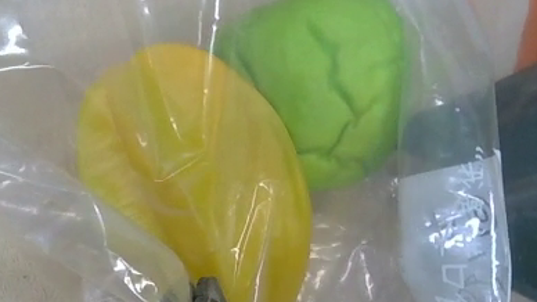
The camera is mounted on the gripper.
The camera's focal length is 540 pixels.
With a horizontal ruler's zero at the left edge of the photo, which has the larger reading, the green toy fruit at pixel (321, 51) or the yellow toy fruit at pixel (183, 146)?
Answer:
the green toy fruit
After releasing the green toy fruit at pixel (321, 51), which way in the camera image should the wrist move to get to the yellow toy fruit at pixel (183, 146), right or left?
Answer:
left
